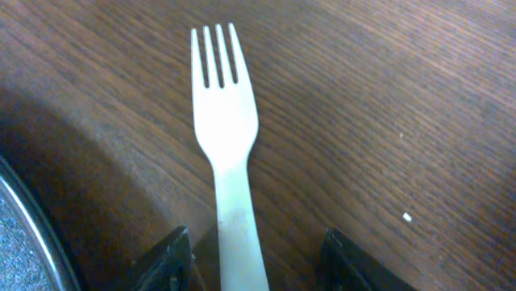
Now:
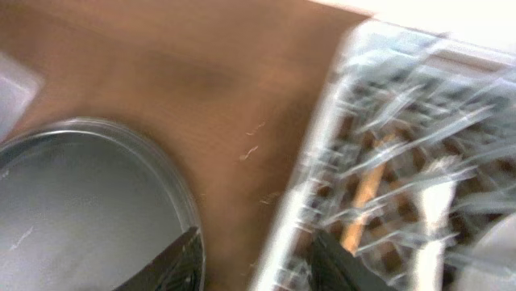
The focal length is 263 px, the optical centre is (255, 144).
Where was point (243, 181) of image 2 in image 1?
out of view
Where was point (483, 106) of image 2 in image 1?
out of view
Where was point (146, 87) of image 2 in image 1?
[172, 15]
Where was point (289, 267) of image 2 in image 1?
out of view
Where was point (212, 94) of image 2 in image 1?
[354, 79]
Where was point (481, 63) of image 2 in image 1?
out of view
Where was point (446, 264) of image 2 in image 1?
out of view
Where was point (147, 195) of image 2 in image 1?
out of view
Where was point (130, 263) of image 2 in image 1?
out of view
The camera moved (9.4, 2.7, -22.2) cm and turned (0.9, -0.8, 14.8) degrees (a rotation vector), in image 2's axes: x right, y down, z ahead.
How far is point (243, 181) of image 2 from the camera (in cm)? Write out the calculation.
Same point in image 1: out of view, so can't triangulate
Depth ≈ 30.5 cm
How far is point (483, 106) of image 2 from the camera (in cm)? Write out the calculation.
Same point in image 1: out of view, so can't triangulate
Depth ≈ 24.7 cm
